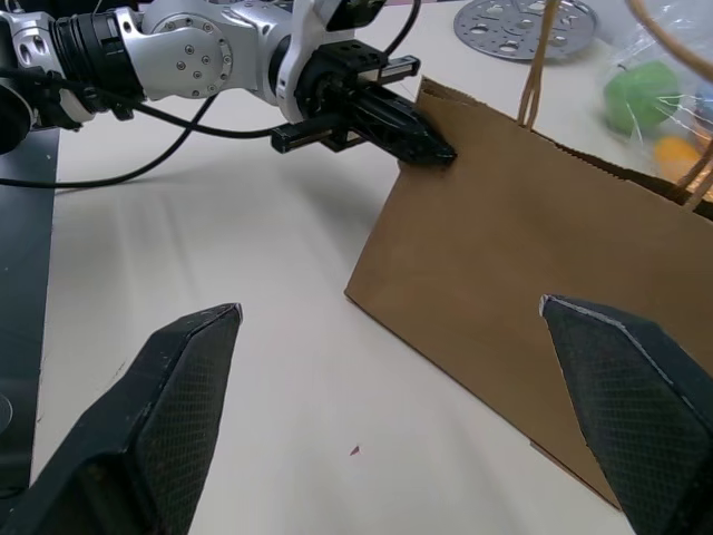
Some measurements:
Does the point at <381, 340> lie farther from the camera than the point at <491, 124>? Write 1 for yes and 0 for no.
1
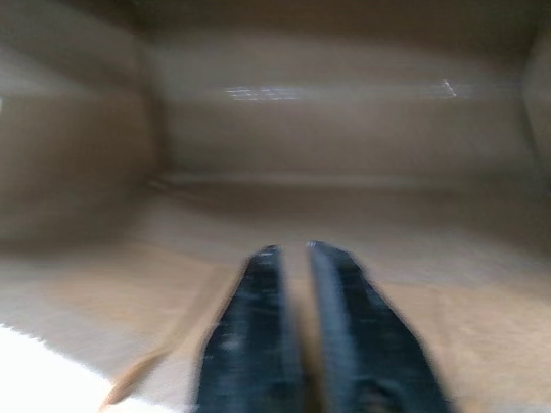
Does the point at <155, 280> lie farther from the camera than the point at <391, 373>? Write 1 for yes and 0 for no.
1
